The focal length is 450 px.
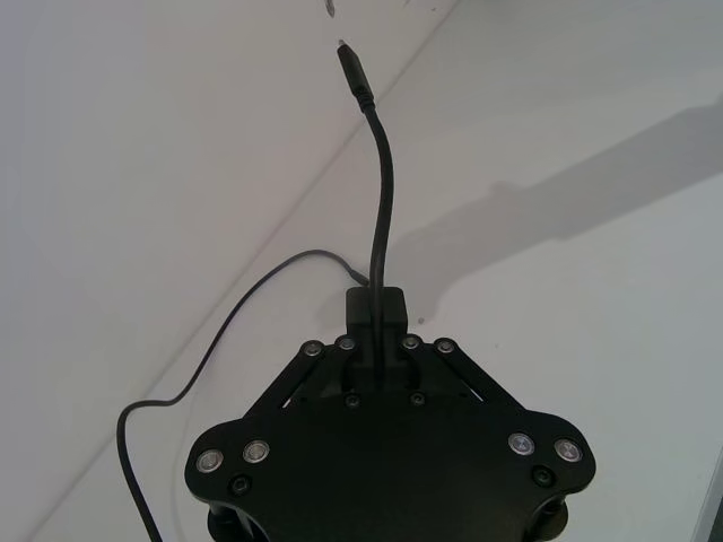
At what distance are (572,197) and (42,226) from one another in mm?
486

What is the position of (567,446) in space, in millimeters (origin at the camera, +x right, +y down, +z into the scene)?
(47, 39, 100)

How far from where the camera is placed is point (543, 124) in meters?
0.402

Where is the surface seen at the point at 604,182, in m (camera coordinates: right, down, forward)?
(0.173, -0.064, 0.313)

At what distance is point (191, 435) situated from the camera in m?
0.453

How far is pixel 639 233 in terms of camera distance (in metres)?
0.272

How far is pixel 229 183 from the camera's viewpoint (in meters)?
0.570

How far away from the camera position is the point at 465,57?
1.994 feet

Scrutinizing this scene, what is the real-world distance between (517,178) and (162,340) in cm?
42.7

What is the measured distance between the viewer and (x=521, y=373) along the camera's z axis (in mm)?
272

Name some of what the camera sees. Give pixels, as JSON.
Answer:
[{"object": "cord", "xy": [384, 182]}]

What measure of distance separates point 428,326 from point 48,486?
42.4cm

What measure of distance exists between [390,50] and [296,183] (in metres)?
0.257

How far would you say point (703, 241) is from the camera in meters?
0.243

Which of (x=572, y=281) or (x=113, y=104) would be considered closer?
(x=572, y=281)

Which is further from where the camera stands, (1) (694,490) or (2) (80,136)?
(2) (80,136)

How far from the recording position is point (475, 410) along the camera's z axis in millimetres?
109

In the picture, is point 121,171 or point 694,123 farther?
point 121,171
